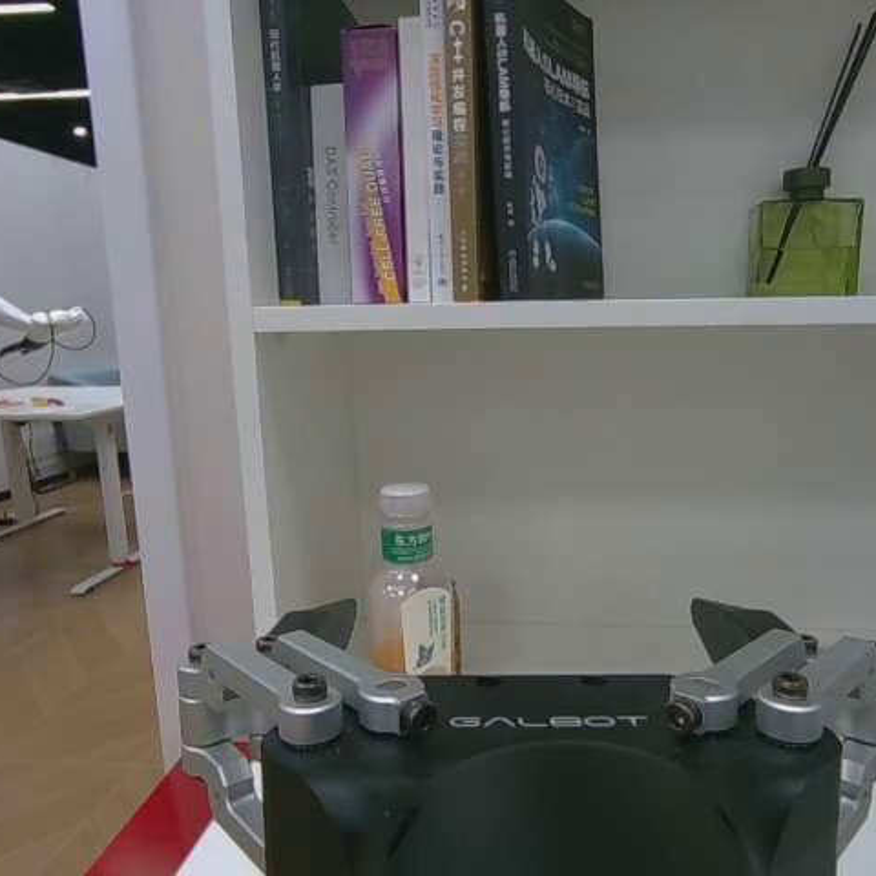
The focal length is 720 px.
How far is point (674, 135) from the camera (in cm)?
67.7
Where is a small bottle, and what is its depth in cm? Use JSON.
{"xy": [807, 236], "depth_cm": 64.8}
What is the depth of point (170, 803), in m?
0.721
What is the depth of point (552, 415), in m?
0.745
